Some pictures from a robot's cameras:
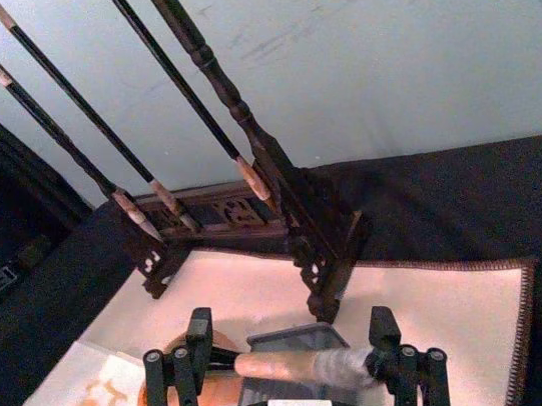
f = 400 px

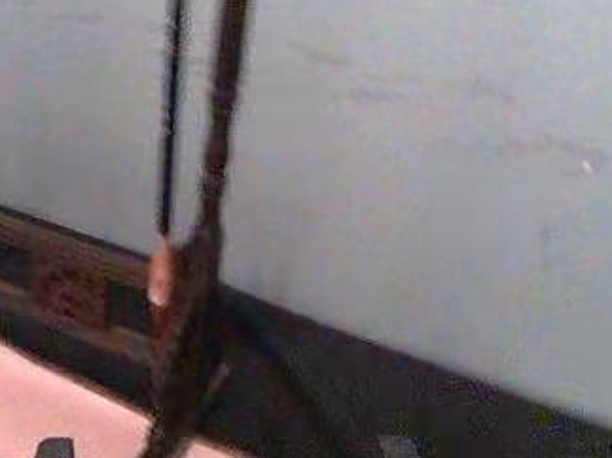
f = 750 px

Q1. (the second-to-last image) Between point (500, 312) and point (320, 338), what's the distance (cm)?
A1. ~10.3 cm

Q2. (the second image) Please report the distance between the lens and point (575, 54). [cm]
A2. ~40.1 cm

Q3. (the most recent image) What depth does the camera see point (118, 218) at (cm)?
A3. ~56.3 cm

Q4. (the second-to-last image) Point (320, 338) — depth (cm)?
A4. ~23.3 cm

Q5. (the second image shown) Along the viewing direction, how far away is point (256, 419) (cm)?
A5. ~43.1 cm

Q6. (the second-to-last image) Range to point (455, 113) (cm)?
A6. ~34.6 cm

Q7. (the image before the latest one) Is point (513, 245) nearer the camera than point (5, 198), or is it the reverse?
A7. Point (513, 245)

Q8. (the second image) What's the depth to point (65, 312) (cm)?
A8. ~39.5 cm

